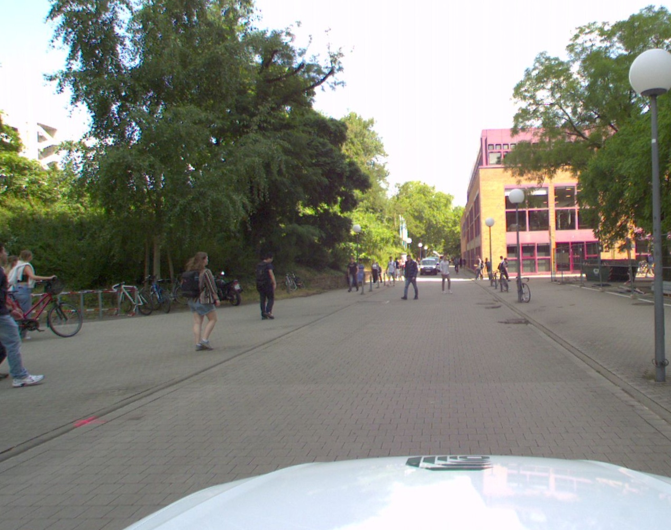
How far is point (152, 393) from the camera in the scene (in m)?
6.68

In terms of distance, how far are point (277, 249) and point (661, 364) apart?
2344 cm

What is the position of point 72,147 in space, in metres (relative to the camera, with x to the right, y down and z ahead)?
(-8.22, -3.78, 18.85)

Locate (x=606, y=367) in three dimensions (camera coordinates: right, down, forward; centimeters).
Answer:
(374, 141, 649)

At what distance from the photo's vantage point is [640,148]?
45.6 ft

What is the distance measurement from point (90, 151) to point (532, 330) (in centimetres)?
1280

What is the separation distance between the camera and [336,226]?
3018 centimetres

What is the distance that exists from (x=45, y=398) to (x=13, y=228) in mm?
14400

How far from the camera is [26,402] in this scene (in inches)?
261

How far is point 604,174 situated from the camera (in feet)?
59.0

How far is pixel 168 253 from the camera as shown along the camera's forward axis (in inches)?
730

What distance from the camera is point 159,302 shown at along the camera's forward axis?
697 inches

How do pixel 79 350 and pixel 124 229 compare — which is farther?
pixel 124 229

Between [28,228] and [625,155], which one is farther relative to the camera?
[28,228]

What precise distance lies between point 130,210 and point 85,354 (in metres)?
7.71

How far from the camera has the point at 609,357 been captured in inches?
271

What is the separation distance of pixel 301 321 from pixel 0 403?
306 inches

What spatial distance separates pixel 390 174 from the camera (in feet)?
220

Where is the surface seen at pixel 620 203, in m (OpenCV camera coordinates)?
(10.92, -2.34, 17.84)

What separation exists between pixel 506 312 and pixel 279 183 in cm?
1218

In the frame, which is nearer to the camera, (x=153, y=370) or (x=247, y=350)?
(x=153, y=370)

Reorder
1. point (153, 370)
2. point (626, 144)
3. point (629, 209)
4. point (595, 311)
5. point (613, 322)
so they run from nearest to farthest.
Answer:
point (153, 370)
point (613, 322)
point (595, 311)
point (626, 144)
point (629, 209)

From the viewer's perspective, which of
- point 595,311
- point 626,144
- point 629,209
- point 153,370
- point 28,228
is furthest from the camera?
point 28,228
